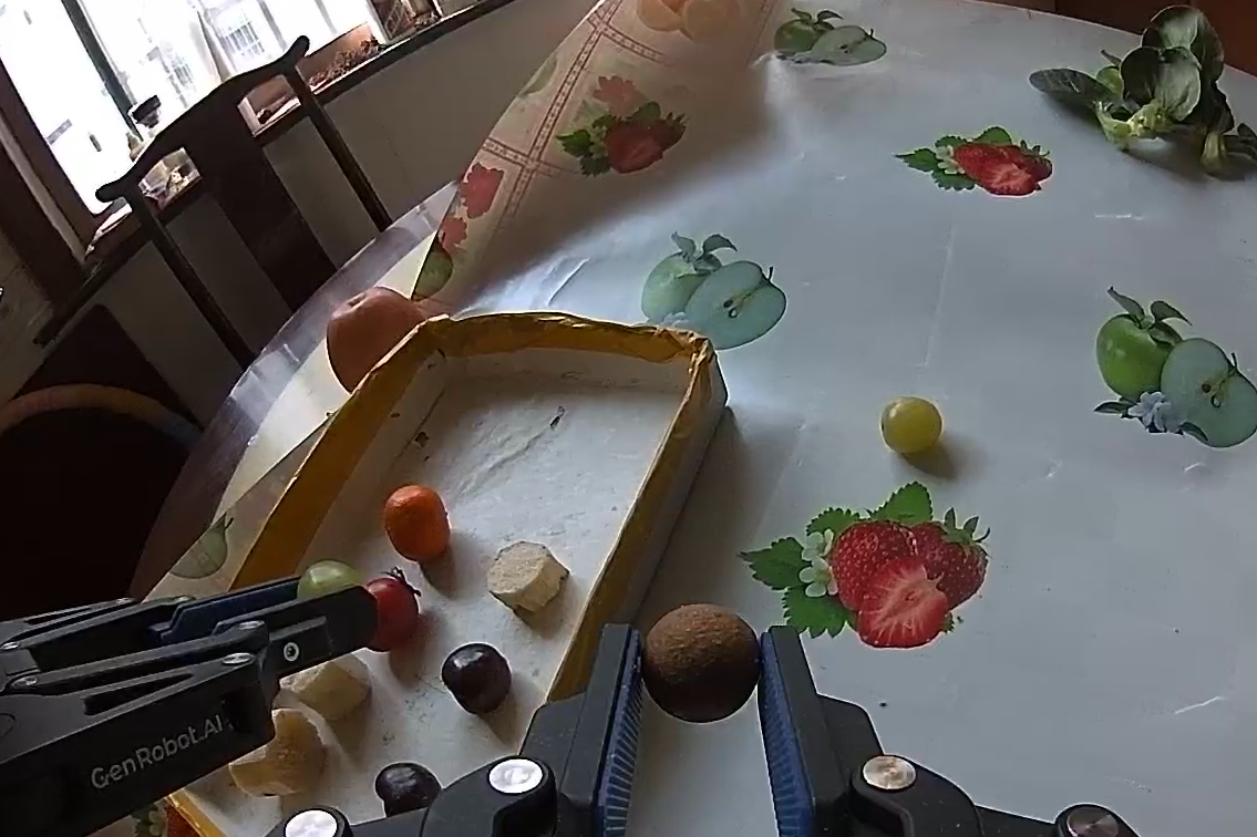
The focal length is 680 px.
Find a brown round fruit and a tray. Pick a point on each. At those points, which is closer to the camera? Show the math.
Brown round fruit: at (700, 662), depth ≈ 11.2 cm
Tray: at (677, 483), depth ≈ 28.5 cm
Depths: 11.2 < 28.5
Closer: brown round fruit
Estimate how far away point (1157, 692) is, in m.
0.190
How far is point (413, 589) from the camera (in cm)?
30.6
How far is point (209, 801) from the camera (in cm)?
24.7
